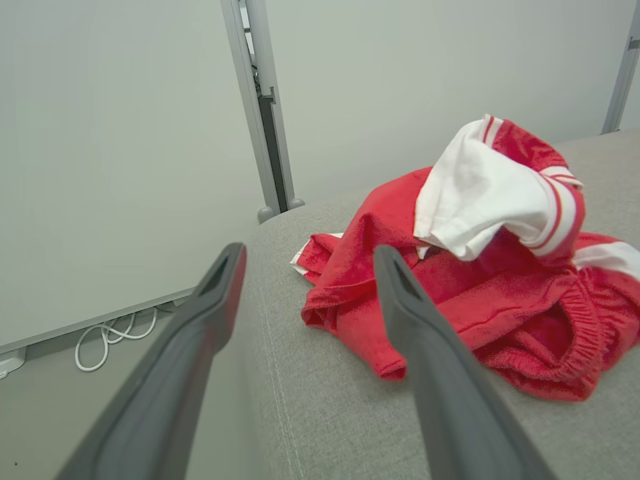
Prompt: In this image, is the point at (176, 227) over 50 centimeters away from the camera? Return a boolean.
Response: true

Prompt: In this image, is the point at (587, 170) over 30 centimeters away from the camera? Return a boolean.
Response: true

Prompt: In this image, is the point at (131, 279) over 36 centimeters away from the camera? Return a boolean.
Response: true

Prompt: In this image, is the point at (597, 86) over 200 centimeters away from the camera? Return a boolean.
Response: false

Prompt: In this image, is the point at (144, 330) over 50 centimeters away from the camera? Return a boolean.
Response: true

Prompt: In this image, is the point at (360, 333) over 58 centimeters away from the camera? Return a boolean.
Response: false

